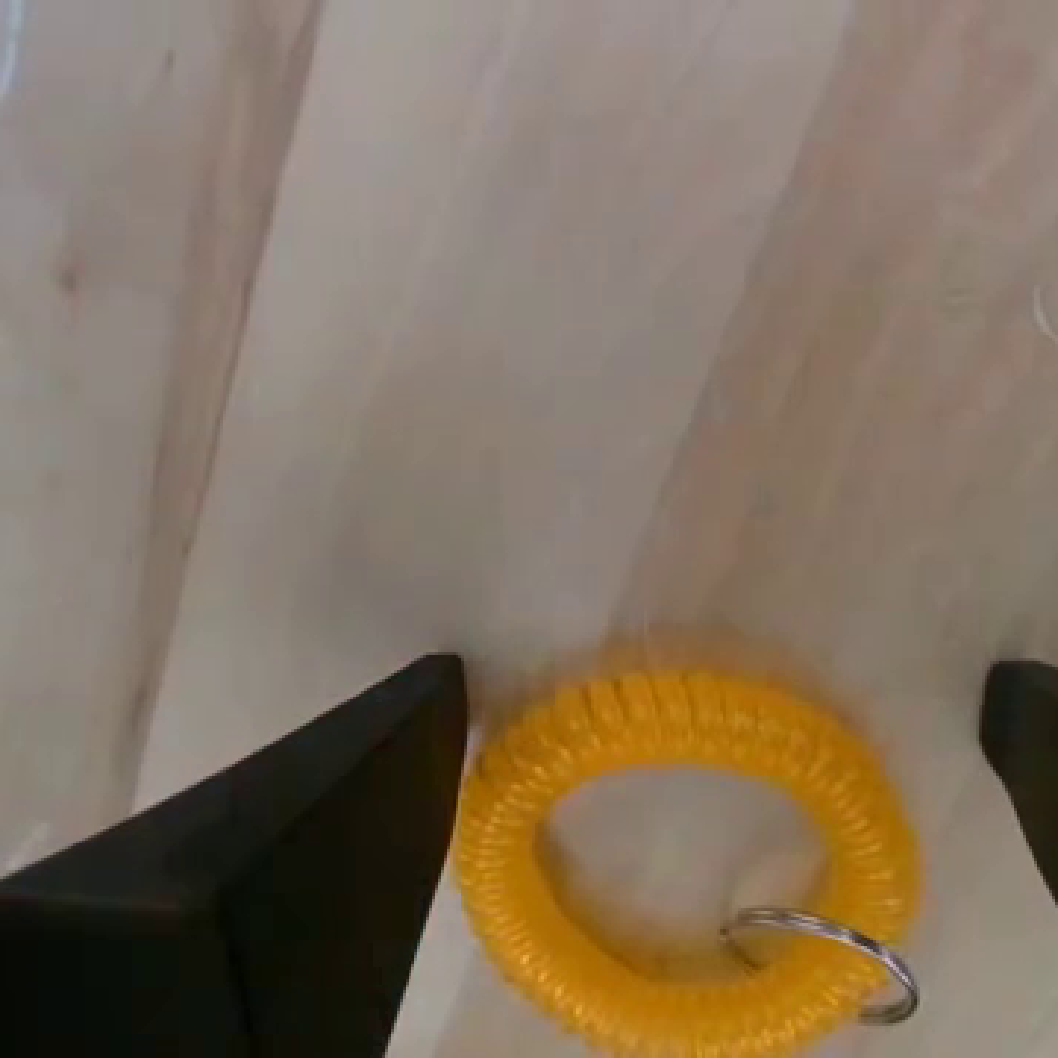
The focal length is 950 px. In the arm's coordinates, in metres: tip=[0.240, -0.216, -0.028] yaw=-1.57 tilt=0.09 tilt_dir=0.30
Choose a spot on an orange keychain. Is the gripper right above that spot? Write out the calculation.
Orange keychain: at (686, 865)
Spot straight below the gripper: (745, 704)
Gap right in the picture ~ -0.007 m
Gap up in the picture ~ -0.012 m
Picture right, in the arm's axes = (cos(yaw), sin(yaw)) = (cos(-1.57), sin(-1.57)) = (0.001, -1.000)
Picture up, in the arm's axes = (-sin(yaw), cos(yaw)) = (1.000, 0.001)
Move = gap right * picture right + gap up * picture up = -0.007 * (0.001, -1.000) + (-0.012) * (1.000, 0.001) = (-0.012, 0.007) m
New position = tip + move = (0.240, -0.216) + (-0.012, 0.007) = (0.228, -0.209) m
Distance to move = sqrt((-0.012)**2 + 0.007**2) = 0.014 m
Lined up (within 0.02 m)? 0.014 < 0.02, so yes
